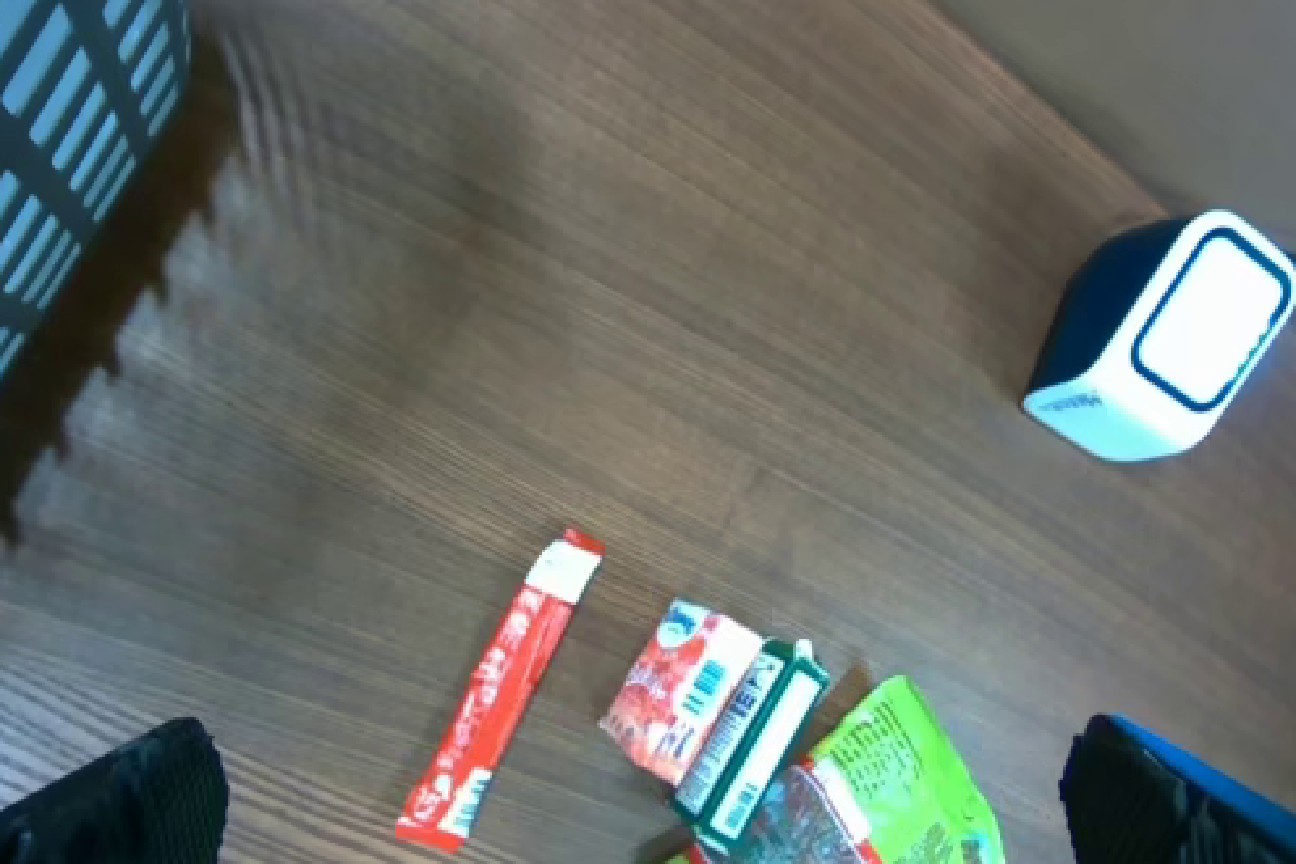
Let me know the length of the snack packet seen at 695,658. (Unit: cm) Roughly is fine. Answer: 7 centimetres
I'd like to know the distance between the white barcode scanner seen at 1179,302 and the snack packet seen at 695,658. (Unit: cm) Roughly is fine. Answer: 31 centimetres
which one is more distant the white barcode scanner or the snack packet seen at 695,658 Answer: the white barcode scanner
